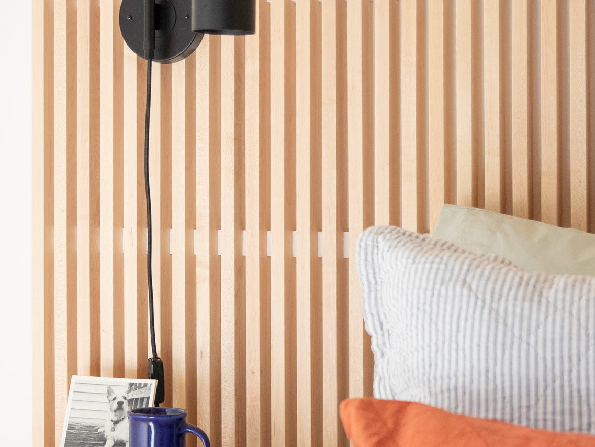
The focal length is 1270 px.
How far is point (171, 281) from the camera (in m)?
1.773
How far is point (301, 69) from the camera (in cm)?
170.3
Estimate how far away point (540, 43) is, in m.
1.637
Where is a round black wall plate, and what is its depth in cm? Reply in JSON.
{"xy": [166, 20], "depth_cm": 173.5}
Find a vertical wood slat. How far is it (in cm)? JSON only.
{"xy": [42, 243], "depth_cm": 178.9}
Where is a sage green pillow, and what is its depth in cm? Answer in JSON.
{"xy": [547, 242], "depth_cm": 146.8}
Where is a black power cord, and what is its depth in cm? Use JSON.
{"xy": [156, 357], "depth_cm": 173.7}
